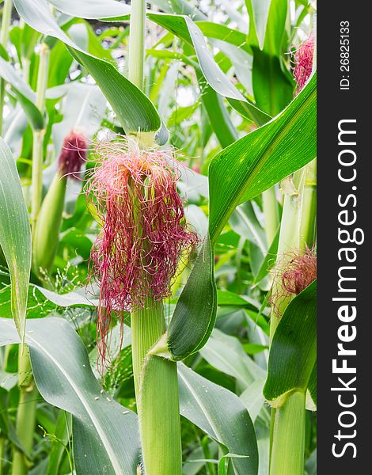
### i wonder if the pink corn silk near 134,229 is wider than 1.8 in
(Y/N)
Y

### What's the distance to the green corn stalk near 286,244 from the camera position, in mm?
approx. 863 mm

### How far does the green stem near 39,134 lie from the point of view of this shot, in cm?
approx. 122.4 cm

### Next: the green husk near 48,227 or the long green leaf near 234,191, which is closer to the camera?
the long green leaf

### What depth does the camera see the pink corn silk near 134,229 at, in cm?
approx. 77.5 cm

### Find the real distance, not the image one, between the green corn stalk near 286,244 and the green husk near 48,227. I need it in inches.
approx. 16.0 in

